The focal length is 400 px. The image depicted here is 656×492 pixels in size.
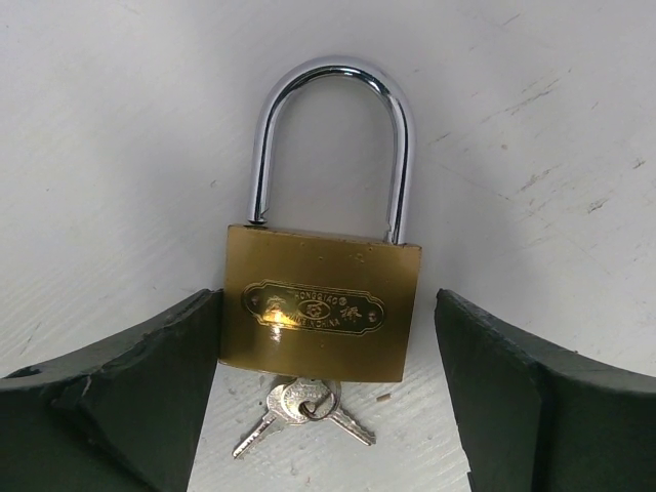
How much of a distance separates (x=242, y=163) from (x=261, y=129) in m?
0.014

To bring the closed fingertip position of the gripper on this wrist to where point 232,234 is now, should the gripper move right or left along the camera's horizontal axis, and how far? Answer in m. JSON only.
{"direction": "left", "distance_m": 0.032}

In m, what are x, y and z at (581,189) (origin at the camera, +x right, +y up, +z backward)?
(0.094, 0.023, -0.147)

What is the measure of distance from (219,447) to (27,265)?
103 millimetres

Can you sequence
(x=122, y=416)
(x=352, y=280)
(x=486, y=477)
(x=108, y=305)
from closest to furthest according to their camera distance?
1. (x=122, y=416)
2. (x=486, y=477)
3. (x=352, y=280)
4. (x=108, y=305)

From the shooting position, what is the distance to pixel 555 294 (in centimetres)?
15.3

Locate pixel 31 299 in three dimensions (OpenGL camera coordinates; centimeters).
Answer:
(-11.4, -1.9, -15.3)

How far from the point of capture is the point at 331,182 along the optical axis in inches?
5.77

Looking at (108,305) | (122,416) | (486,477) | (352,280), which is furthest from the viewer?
(108,305)

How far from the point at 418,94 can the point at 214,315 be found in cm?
10.5

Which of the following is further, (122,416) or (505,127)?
(505,127)

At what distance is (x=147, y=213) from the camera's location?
14.8 centimetres

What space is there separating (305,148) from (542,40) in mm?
91

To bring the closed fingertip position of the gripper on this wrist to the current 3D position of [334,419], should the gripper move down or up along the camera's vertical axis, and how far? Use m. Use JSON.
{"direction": "down", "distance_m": 0.050}

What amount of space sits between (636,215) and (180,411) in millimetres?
170

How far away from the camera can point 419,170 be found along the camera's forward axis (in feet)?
0.480

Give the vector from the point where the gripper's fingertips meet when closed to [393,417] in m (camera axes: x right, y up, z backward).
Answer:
(0.026, -0.049, -0.011)

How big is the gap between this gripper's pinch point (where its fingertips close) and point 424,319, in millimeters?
38

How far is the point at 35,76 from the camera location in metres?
0.141

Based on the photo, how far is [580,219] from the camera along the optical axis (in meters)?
0.149

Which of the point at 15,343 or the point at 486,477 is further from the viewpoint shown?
the point at 15,343

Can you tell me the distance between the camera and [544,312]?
0.154 m

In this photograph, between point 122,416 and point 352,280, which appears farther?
point 352,280

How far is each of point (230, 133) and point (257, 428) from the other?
115 mm

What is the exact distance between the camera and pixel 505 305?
154mm

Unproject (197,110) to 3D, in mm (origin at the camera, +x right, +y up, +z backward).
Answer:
(-47, 50, -143)

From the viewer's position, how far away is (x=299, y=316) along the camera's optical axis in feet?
0.435
